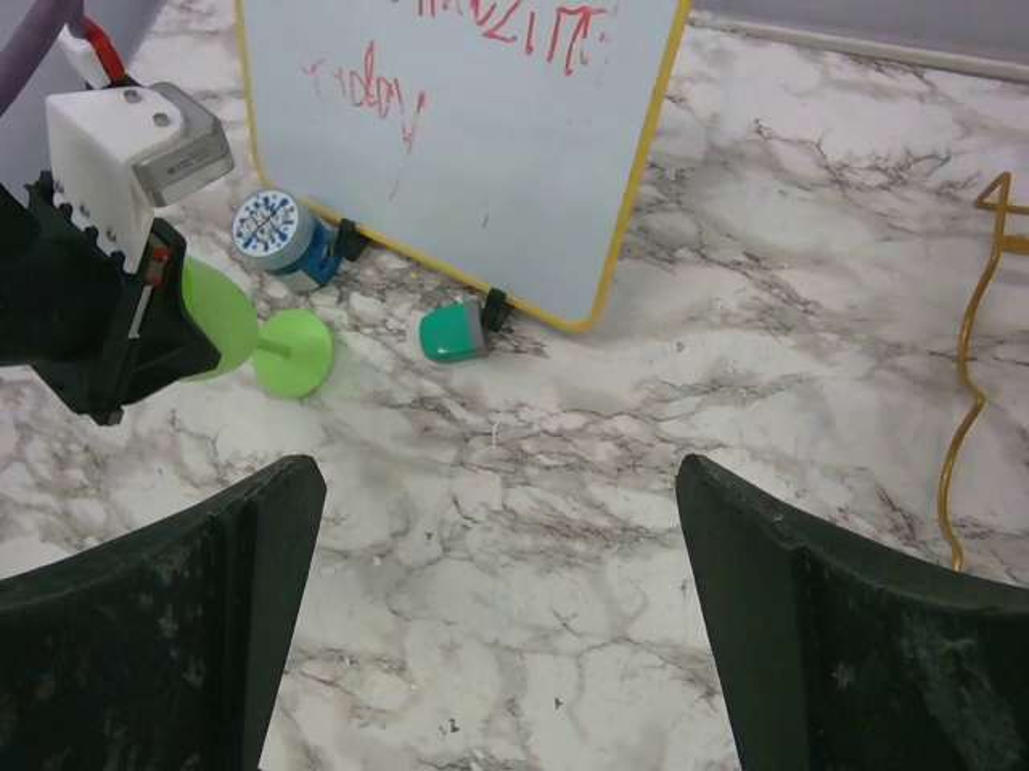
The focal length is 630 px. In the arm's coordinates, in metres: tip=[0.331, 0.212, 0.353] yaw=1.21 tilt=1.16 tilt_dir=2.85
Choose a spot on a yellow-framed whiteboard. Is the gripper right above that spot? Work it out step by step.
Yellow-framed whiteboard: at (476, 129)
Where the gripper would land: (597, 542)
Gap right in the image ≈ -0.059 m
Gap up in the image ≈ 0.270 m
Image right, in the arm's axes = (cos(yaw), sin(yaw)) = (cos(1.21), sin(1.21)) = (0.353, 0.936)
Image up, in the arm's axes = (-sin(yaw), cos(yaw)) = (-0.936, 0.353)
Move = gap right × image right + gap up × image up = -0.059 × (0.353, 0.936) + 0.270 × (-0.936, 0.353) = (-0.274, 0.040) m
New position = tip + move = (0.331, 0.212) + (-0.274, 0.040) = (0.057, 0.252) m
Distance to move = √((-0.274)² + 0.040²) = 0.277 m
Lined up (within 0.02 m)? 0.277 ≥ 0.02, so no
